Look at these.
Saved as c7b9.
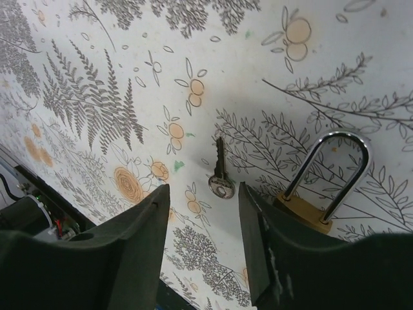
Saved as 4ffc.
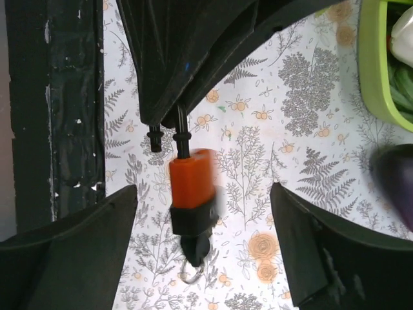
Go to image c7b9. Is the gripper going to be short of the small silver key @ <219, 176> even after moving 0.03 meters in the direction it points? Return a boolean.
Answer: False
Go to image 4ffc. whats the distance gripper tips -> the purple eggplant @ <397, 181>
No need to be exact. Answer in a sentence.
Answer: It's 0.30 meters.
